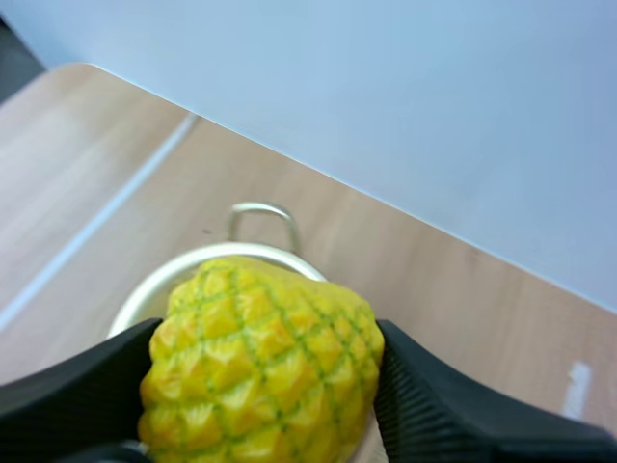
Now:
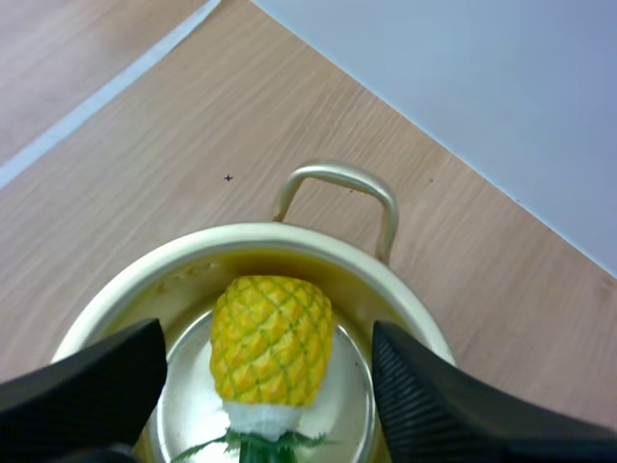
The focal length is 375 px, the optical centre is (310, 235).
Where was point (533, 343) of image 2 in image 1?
[427, 301]
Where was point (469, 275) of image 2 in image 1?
[376, 264]
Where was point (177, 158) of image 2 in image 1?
[173, 225]
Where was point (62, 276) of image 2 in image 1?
[106, 311]
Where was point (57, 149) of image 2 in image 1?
[95, 233]
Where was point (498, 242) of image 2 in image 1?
[393, 239]
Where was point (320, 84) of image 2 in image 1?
[261, 162]
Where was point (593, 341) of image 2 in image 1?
[468, 292]
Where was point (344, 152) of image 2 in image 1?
[282, 201]
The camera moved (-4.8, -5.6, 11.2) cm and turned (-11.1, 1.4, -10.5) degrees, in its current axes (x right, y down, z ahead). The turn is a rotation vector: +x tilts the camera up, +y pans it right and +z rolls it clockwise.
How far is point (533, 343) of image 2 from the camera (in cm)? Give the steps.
In image 1: (427, 301)
Lens distortion: small
Corrected for the turn = (427, 301) rotated by (11.1, -1.4, 10.5) degrees = (408, 247)
Shift in x = 408 - 533 = -125 px
Pixels from centre = 408 - 310 = 98 px
Depth = (focal length × move right - pixels from centre × move ahead) / shift = (375 × (-4.8) - 98 × 11.2) / (-125) = (-1800 - 1097.6) / (-125) = -2897.6 / (-125) = 23.2 cm
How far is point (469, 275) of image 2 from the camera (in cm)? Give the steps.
In image 1: (376, 264)
Lens distortion: small
Corrected for the turn = (376, 264) rotated by (11.1, -1.4, 10.5) degrees = (367, 202)
Shift in x = 367 - 469 = -102 px
Pixels from centre = 367 - 310 = 57 px
Depth = (focal length × move right - pixels from centre × move ahead) / shift = (375 × (-4.8) - 57 × 11.2) / (-102) = (-1800 - 638.4) / (-102) = -2438.4 / (-102) = 23.9 cm
